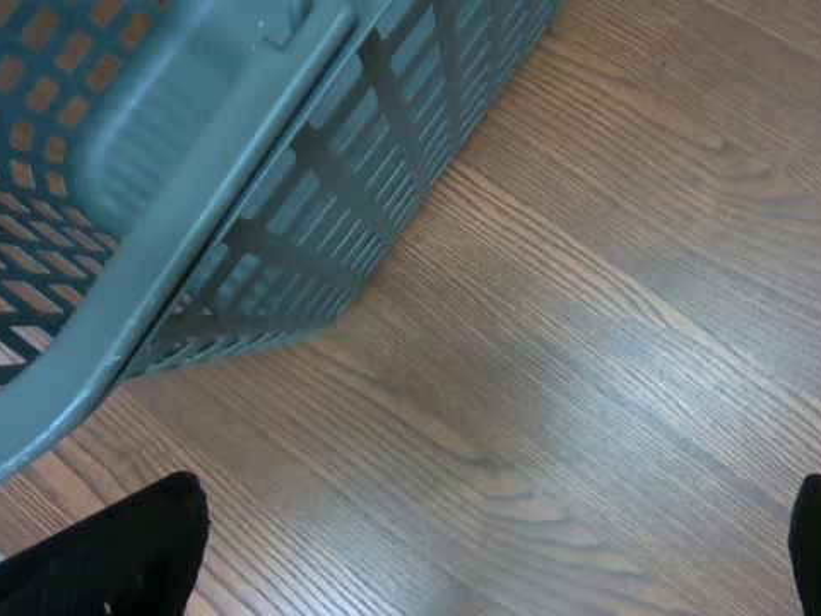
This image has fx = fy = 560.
The displacement from the fingertips to the gray basket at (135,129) in the end-effector frame is 26 cm to the left, 1 cm up and 35 cm forward.
